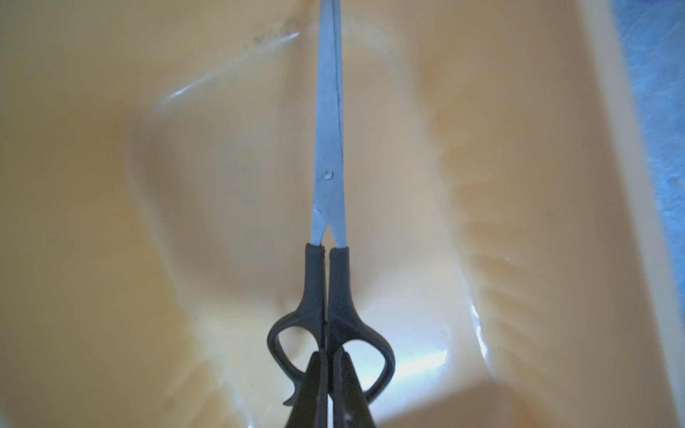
how much farther the spot at pixel (476, 330) is than the spot at pixel (468, 14) (centimeters): 2.6
the scissors at (329, 148) to the spot at pixel (140, 133) straight line (centimeters): 8.6
the scissors at (329, 148) camera range (centimeters): 9.8
the spot at pixel (503, 375) depth value (centimeters): 11.9
est. distance the spot at pixel (468, 14) to the spot at pixel (476, 330) (centimeters): 12.6
the spot at pixel (501, 161) depth (from camera) (centimeters): 9.7
the spot at pixel (256, 156) observed depth (centimeters): 10.8
